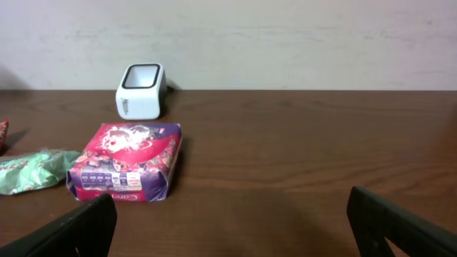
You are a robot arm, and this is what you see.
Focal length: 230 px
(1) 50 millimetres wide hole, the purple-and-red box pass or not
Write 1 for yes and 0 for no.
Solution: 0
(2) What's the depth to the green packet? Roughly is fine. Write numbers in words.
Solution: three hundred five millimetres
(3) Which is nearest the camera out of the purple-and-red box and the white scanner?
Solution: the purple-and-red box
